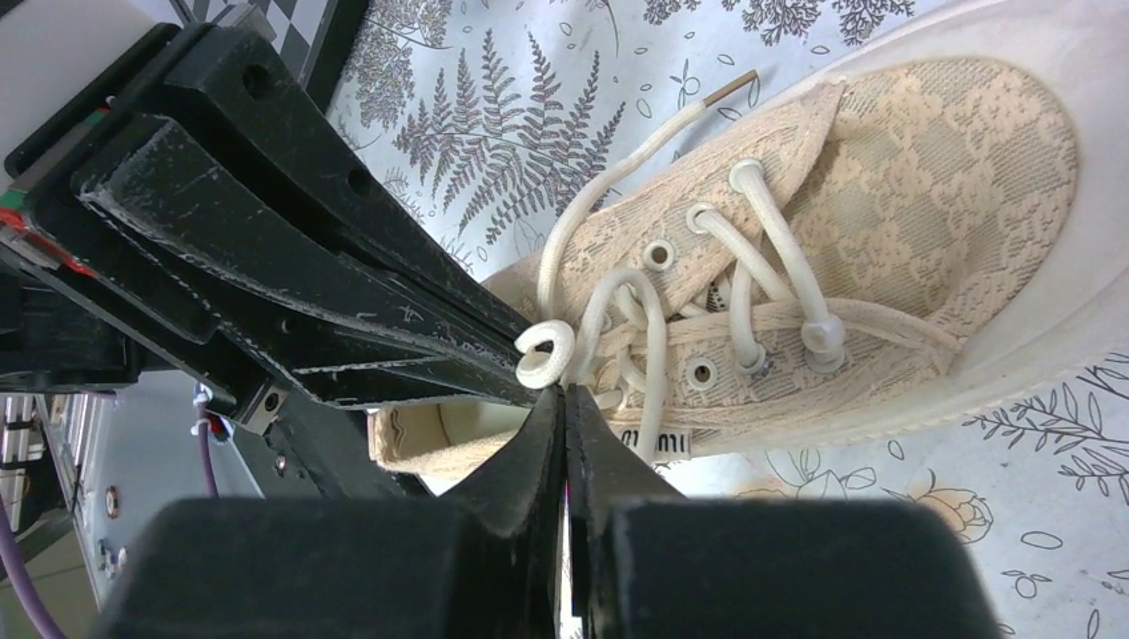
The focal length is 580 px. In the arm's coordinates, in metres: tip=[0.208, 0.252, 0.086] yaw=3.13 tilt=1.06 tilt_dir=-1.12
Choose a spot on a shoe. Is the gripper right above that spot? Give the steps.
Shoe: pixel (864, 265)
Spot straight below the gripper: (621, 389)
Offset right in the image: about 0.062 m
Offset up in the image: about 0.034 m
Image right, in the arm's axes = (cos(yaw), sin(yaw)) = (cos(3.13), sin(3.13)) = (-1.000, 0.012)
Image up, in the arm's axes = (-sin(yaw), cos(yaw)) = (-0.012, -1.000)
Move = offset right * image right + offset up * image up = 0.062 * (-1.000, 0.012) + 0.034 * (-0.012, -1.000) = (-0.062, -0.033) m
Target = tip + move = (0.208, 0.252) + (-0.062, -0.033) = (0.146, 0.219) m
Length of the move = sqrt((-0.062)^2 + (-0.033)^2) = 0.070 m
Lined up (within 0.02 m)? 0.070 >= 0.02, so no
